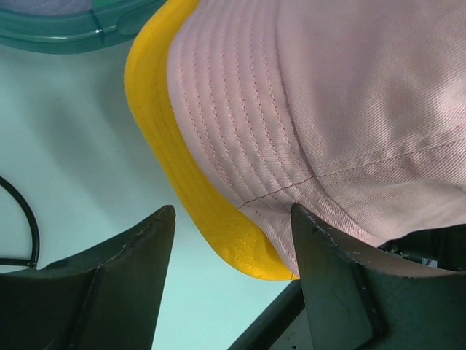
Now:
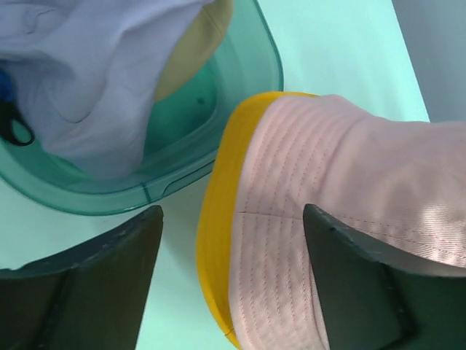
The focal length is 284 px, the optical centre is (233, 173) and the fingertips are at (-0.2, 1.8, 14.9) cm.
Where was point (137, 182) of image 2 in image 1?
[84, 9]
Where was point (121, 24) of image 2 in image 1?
out of view
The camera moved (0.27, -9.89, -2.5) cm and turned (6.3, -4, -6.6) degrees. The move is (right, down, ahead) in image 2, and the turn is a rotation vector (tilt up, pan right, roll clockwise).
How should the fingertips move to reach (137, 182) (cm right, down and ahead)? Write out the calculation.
Same point in image 1: (84, 9)
Lens distortion: small
Corrected for the turn = (84, 9) rotated by (-6.3, 4, 6.6) degrees = (132, 39)
Disparity in y = 39 − 182 = -143 px
Pixels from centre = 39 − 173 = -134 px
Depth = (focal length × move down − pixels from centre × move ahead) / disparity = (284 × (-9.89) − (-134) × (-2.5)) / (-143) = (-2808.76 − 335) / (-143) = -3143.76 / (-143) = 22.0 cm
Right of the camera = (x − centre x) × depth / focal length = (137 − 233) × 22.0 / 284 = -7.4 cm
Down from the camera = (y − centre y) × depth / focal length = (182 − 173) × 22.0 / 284 = 0.7 cm
Offset = (right, down, depth) − fingertips = (-7.4, 0.7, 22.0) − (-0.2, 1.8, 14.9) = (-7.2, -1.1, 7.1) cm
Between the fingers? no
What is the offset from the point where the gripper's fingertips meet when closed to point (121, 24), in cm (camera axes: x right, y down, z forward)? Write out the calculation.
Same point in image 1: out of view, so can't triangulate
Depth ≈ 14.0 cm
Right of the camera = (x − centre x) × depth / focal length = (121 − 233) × 14.0 / 284 = -5.5 cm
Down from the camera = (y − centre y) × depth / focal length = (24 − 173) × 14.0 / 284 = -7.3 cm
Offset = (right, down, depth) − fingertips = (-5.5, -7.3, 14.0) − (-0.2, 1.8, 14.9) = (-5.3, -9.1, -0.9) cm
Between the fingers? no
